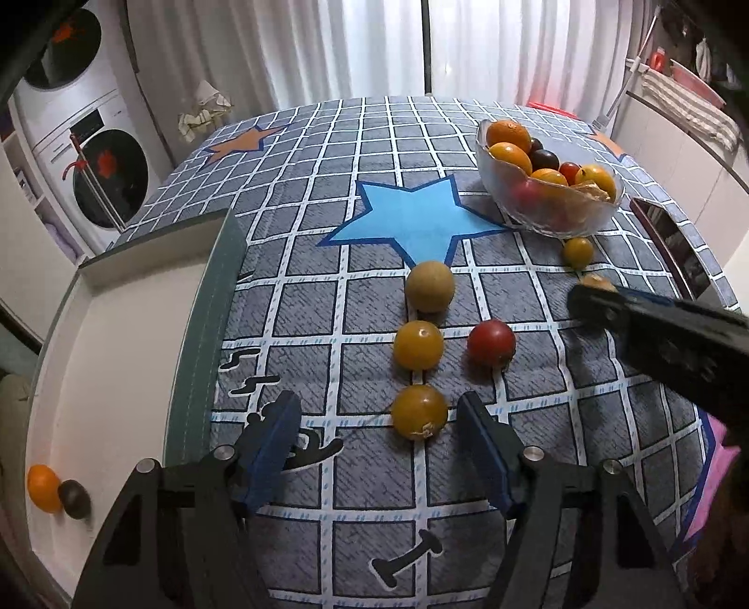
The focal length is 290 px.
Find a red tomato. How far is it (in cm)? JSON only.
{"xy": [492, 343], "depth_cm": 11.8}
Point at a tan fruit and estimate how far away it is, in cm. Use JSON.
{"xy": [429, 287], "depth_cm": 13.5}
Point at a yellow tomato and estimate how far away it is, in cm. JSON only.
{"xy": [419, 411], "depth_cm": 10.5}
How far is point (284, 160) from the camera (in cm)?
27.4
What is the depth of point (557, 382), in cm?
12.1
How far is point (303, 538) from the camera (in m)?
0.093
